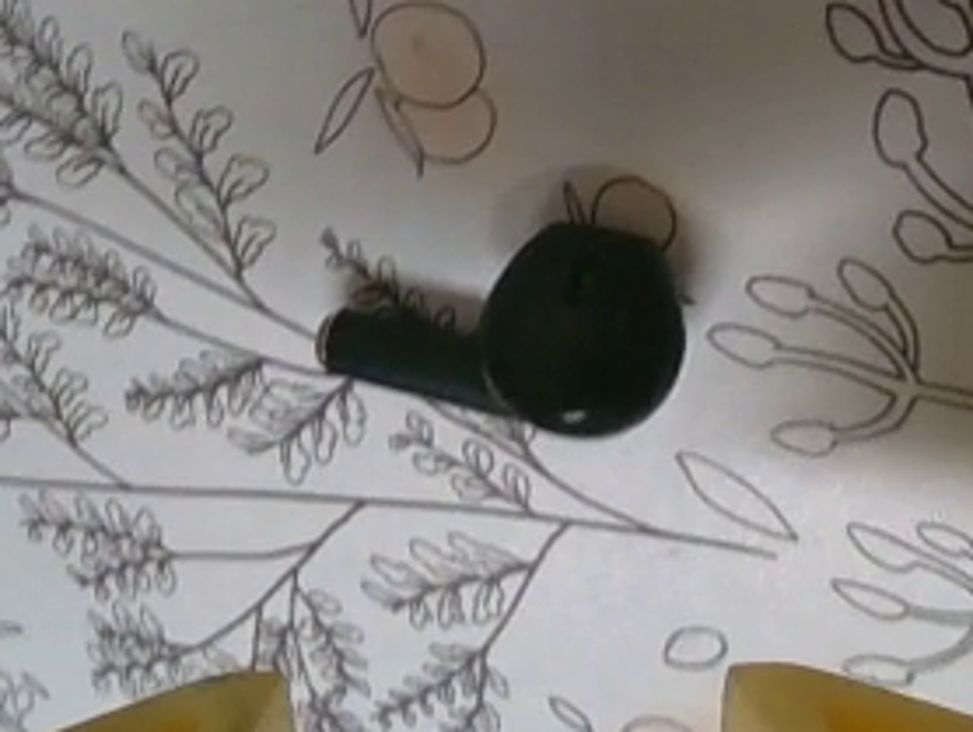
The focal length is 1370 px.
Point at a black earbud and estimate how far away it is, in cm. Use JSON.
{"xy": [572, 351], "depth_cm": 10.3}
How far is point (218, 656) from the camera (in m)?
0.14
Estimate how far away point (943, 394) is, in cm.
10.3
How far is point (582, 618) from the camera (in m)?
0.12
